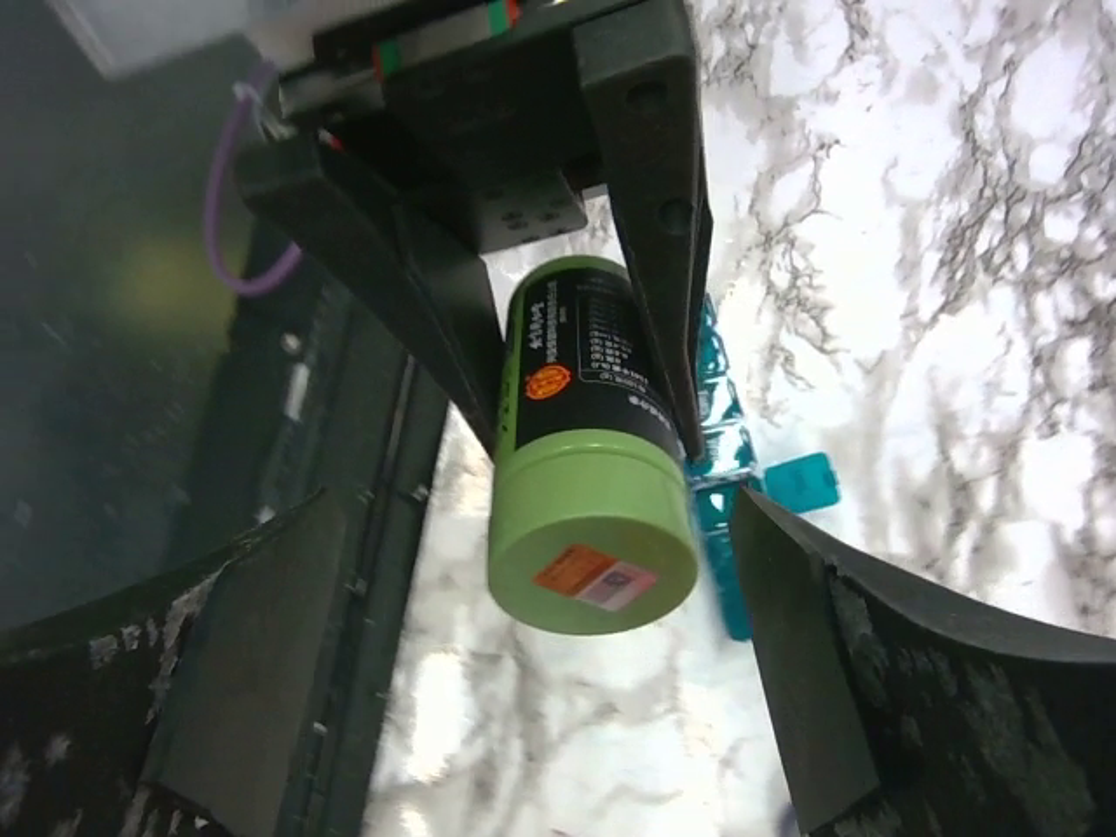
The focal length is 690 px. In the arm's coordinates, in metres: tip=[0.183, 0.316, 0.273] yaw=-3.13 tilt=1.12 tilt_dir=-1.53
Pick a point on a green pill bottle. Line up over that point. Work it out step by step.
Green pill bottle: pixel (590, 532)
Going straight down, the gripper lands at: (534, 512)
Gap right in the image ≈ 0.012 m
Gap up in the image ≈ -0.004 m
Image right, in the arm's axes = (cos(yaw), sin(yaw)) = (cos(-3.13), sin(-3.13)) = (-1.000, -0.012)
Image up, in the arm's axes = (-sin(yaw), cos(yaw)) = (0.012, -1.000)
Move = gap right × image right + gap up × image up = 0.012 × (-1.000, -0.012) + (-0.004) × (0.012, -1.000) = (-0.012, 0.004) m
Target = tip + move = (0.183, 0.316) + (-0.012, 0.004) = (0.171, 0.320) m
Length of the move = √((-0.012)² + 0.004²) = 0.013 m
Lined up before moving (within 0.02 m)? 0.013 < 0.02, so yes
